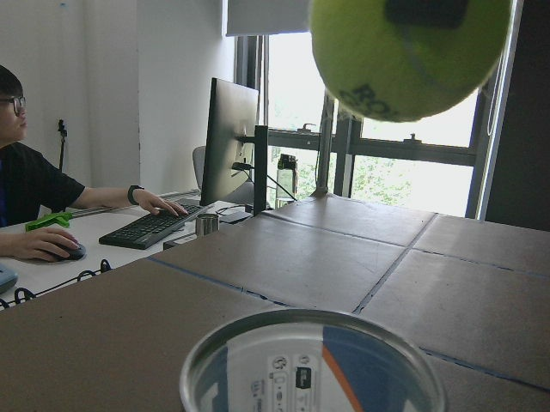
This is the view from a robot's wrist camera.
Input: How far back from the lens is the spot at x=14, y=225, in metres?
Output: approx. 1.214 meters
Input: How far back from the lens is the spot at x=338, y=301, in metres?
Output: approx. 0.621 meters
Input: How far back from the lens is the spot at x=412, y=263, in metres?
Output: approx. 0.803 meters
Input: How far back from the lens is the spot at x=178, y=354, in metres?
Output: approx. 0.467 meters
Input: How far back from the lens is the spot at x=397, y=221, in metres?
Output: approx. 1.121 meters
